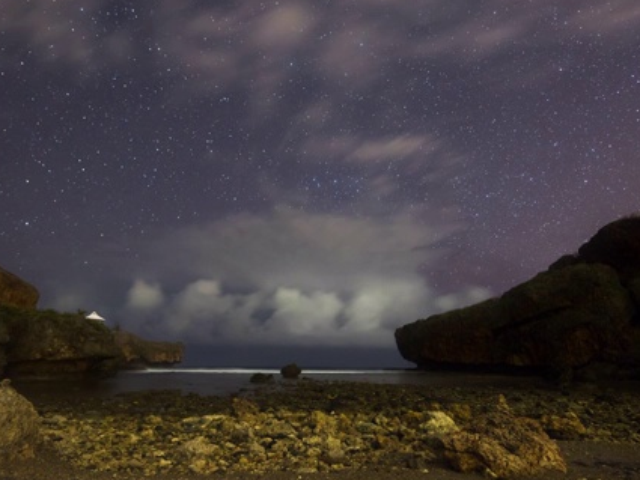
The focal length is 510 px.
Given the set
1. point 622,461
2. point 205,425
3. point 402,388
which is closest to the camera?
point 622,461

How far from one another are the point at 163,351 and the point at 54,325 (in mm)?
34238

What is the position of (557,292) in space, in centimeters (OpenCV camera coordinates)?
(1705, 379, 3909)

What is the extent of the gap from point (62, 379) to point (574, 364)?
33709mm

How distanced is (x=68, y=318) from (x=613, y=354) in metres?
36.1

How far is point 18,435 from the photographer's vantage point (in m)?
11.4

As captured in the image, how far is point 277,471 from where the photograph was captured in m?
10.8

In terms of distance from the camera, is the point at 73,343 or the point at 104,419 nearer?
the point at 104,419

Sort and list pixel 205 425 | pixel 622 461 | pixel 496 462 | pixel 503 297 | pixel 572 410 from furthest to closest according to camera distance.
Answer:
pixel 503 297 → pixel 572 410 → pixel 205 425 → pixel 622 461 → pixel 496 462

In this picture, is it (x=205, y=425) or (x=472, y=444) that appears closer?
(x=472, y=444)

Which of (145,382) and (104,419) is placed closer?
(104,419)

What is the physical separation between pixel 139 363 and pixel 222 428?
48.3 metres

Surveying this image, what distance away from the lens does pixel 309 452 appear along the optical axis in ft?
40.8

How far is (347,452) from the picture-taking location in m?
12.6

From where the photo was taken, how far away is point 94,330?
34.3m

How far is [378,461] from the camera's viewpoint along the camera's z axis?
38.7ft

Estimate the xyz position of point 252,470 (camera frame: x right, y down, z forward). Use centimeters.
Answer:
(-148, 493, 1101)

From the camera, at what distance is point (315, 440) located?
13.5m

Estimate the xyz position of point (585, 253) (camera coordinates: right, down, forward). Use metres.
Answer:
(22.05, 1.10, 45.51)

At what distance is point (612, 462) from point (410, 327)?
39.9 meters

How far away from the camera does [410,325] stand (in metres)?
52.2

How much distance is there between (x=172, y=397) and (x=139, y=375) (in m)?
18.9

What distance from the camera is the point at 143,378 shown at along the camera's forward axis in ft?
125
